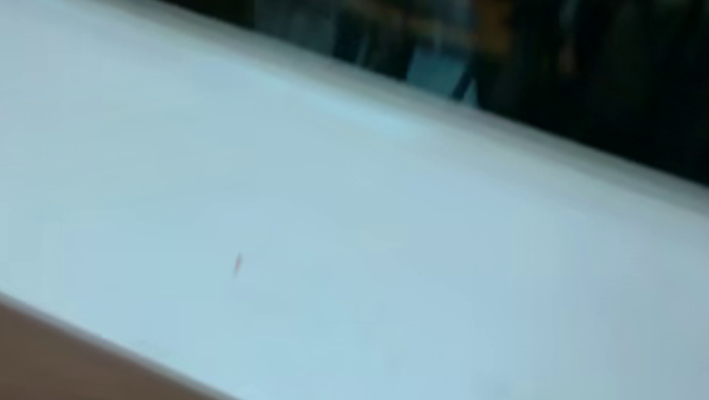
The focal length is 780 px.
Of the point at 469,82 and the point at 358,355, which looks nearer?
the point at 469,82

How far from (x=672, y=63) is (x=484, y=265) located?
0.226 metres

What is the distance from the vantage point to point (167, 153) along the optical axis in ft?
2.414

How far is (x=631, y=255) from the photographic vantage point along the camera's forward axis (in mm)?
666

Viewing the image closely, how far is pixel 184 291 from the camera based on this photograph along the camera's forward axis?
31.05 inches

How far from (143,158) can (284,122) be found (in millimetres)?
154

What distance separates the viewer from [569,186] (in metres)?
0.659

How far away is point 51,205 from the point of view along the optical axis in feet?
2.598

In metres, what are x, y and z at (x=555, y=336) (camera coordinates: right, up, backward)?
(0.174, -0.121, -0.708)

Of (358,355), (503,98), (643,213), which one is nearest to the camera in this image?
(643,213)

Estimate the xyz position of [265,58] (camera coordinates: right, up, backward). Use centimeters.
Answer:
(-8.1, 12.7, -68.8)

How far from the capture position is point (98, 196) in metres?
0.774

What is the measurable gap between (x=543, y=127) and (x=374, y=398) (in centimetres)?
30.8

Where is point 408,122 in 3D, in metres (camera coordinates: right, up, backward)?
(0.044, 0.066, -0.673)

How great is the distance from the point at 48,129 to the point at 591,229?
52.3 centimetres

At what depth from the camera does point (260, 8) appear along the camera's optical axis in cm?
70.6

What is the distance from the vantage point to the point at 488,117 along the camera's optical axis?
0.691 metres

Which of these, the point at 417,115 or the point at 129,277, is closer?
the point at 417,115

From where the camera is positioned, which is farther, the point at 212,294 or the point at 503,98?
the point at 212,294

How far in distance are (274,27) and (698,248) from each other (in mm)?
403

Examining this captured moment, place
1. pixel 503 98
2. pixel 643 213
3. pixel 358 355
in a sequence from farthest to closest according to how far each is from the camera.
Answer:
1. pixel 358 355
2. pixel 503 98
3. pixel 643 213

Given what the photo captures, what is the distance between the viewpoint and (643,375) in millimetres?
703
